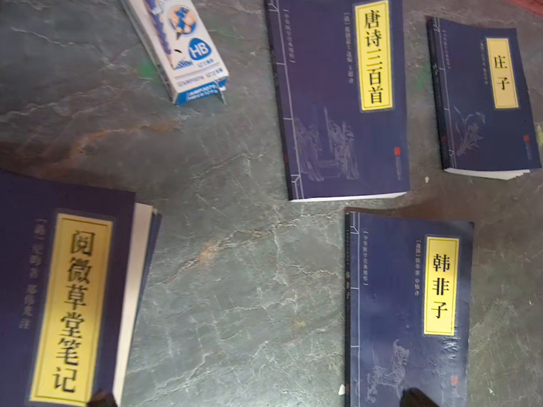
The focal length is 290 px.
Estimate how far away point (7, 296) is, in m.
0.15
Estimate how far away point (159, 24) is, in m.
0.22
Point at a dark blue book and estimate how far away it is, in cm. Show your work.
Pixel: (488, 140)
Edges: (476, 26), (492, 178)
Size in the image = √((492 − 476)² + (178 − 26)²) = 153 px
Physical size ≈ 19.1 cm
Depth = focal length × physical size ÷ size in the image = 290 × 19.1 ÷ 153 = 36.2 cm
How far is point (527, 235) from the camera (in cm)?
40.7
